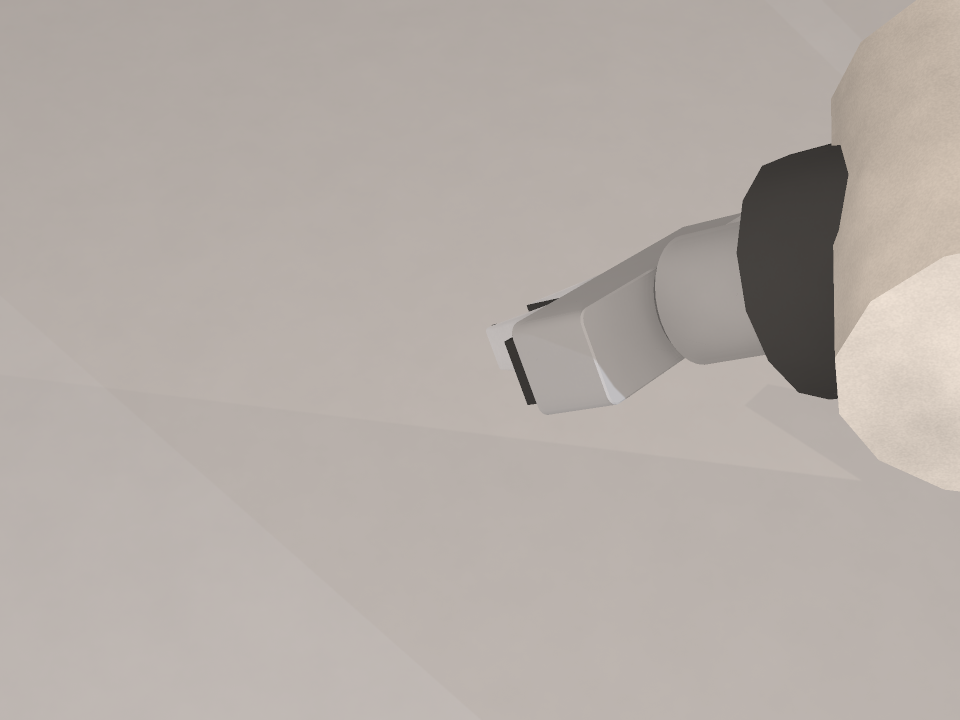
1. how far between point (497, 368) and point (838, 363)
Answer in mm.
1226 millimetres.
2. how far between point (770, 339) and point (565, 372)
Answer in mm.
70 millimetres.
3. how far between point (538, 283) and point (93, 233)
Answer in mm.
527 millimetres.
